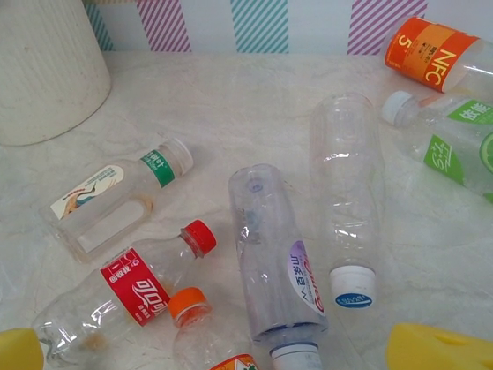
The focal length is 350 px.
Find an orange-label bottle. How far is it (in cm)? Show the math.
Position in the image: (425, 49)
Edge pixels: (395, 34), (455, 63)
Apparent size = √((455 − 395)² + (63 − 34)²) = 67 px
Physical size ≈ 7.3 cm
Distance from the camera = focal length × physical size / apparent size = 350 × 7.3 / 67 = 38.1 cm
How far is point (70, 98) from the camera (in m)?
0.49
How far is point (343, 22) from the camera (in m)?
0.48
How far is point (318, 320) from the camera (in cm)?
22.8
